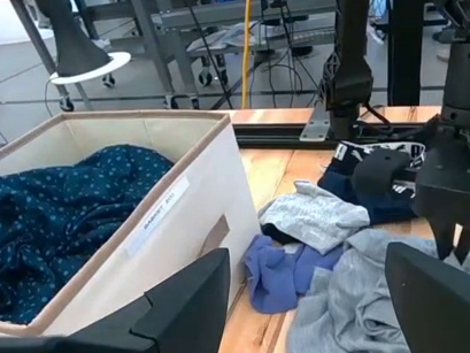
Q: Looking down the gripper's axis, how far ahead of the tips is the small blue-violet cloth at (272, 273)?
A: Still 31.8 centimeters.
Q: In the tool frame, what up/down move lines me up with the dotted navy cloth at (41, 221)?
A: Go 9.3 centimeters down.
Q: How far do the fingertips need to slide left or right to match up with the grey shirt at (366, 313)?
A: 8.5 centimeters to the right, more or less.
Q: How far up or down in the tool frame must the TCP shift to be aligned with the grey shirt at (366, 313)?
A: You'd move 19.1 centimeters down.
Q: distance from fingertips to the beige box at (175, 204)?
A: Approximately 26.3 centimeters.
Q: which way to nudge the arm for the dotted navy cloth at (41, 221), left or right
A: Left, that's it.
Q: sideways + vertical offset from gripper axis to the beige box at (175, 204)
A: Shift 10.5 centimeters to the left and 6.6 centimeters down.
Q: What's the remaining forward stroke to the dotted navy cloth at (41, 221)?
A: 25.4 centimeters forward.
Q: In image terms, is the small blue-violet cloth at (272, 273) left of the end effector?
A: yep
